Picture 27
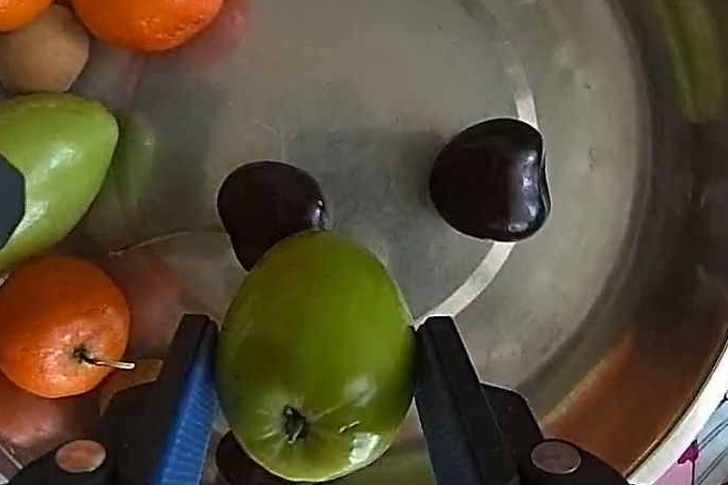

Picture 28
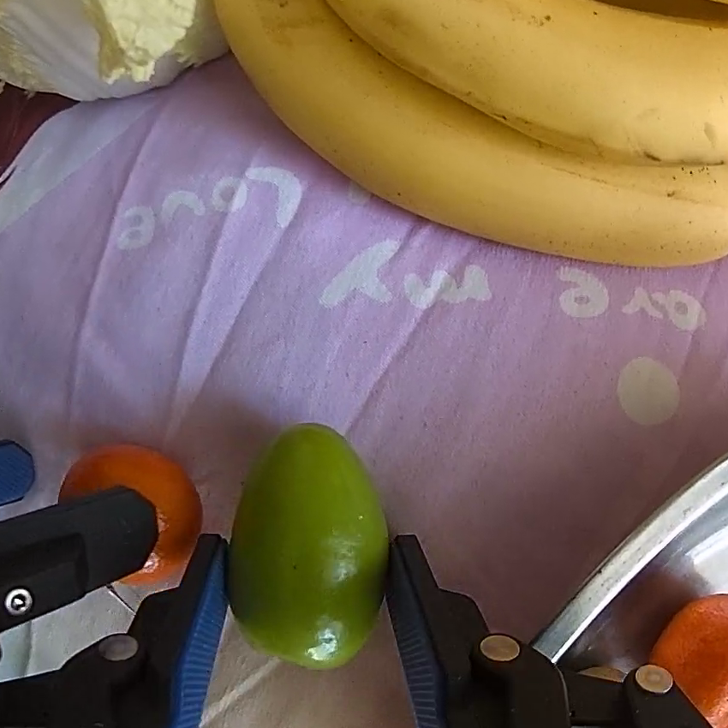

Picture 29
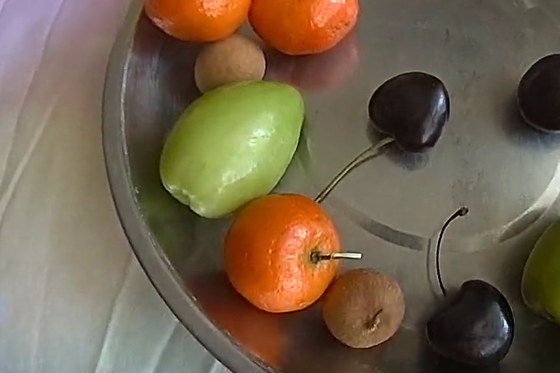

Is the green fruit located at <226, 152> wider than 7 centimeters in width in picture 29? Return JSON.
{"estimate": false}
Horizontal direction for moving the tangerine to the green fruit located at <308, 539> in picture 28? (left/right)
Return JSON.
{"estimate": "left"}
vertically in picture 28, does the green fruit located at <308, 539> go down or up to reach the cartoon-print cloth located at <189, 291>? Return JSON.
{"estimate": "up"}
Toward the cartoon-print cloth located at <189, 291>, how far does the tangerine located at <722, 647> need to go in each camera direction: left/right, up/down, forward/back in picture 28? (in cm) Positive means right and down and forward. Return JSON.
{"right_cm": -13.1, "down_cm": -8.9, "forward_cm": 5.8}
